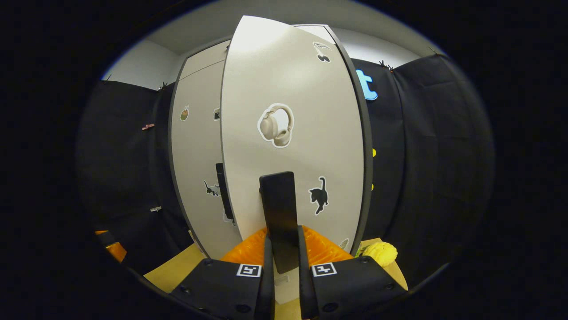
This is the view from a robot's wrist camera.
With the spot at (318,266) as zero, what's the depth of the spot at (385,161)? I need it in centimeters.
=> By about 48.6 centimetres.
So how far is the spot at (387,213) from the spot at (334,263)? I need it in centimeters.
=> Just about 81.5 centimetres.
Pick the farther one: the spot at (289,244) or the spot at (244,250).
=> The spot at (289,244).
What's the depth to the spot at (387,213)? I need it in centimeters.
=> About 57.6 centimetres from the camera.
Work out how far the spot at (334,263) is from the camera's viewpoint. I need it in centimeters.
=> Approximately 6.2 centimetres.
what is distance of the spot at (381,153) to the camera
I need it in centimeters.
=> The camera is 54.7 centimetres from the spot at (381,153).
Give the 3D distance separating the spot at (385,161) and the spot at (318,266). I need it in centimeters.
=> 71.6 centimetres or so.
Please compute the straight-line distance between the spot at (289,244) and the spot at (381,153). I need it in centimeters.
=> approx 68.9 centimetres
